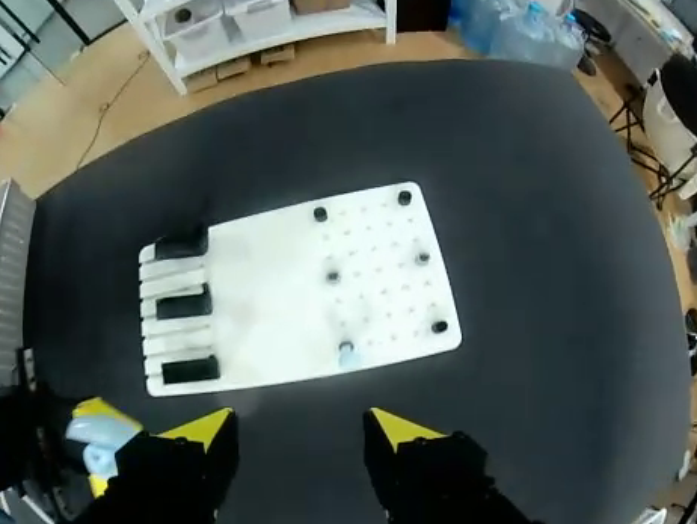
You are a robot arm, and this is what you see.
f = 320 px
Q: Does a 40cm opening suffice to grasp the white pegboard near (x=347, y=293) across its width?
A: yes
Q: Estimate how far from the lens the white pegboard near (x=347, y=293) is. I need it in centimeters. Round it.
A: 27cm
